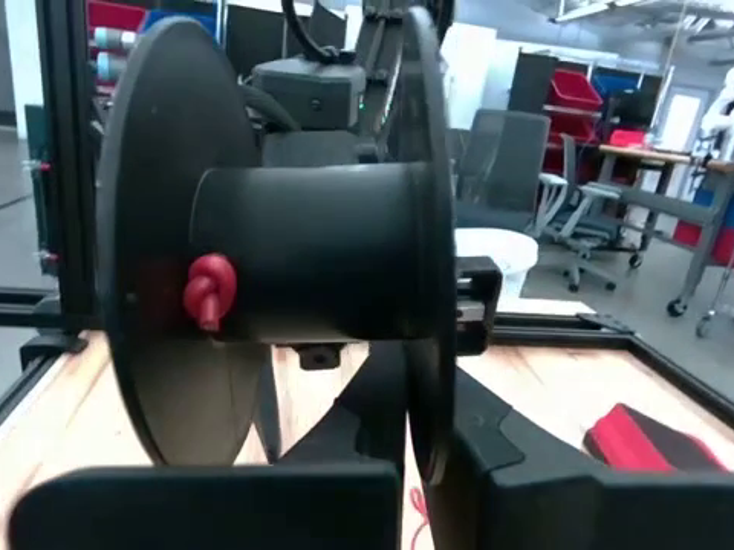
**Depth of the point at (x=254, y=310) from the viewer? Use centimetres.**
10.0 centimetres.

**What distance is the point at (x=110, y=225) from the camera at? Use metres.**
0.073 metres.

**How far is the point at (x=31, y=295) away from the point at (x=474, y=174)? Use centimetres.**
283.8 centimetres.

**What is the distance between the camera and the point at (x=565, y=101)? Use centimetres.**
432.1 centimetres.

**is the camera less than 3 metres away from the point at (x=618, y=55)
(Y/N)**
N.

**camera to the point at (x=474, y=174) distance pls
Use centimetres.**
313.5 centimetres.

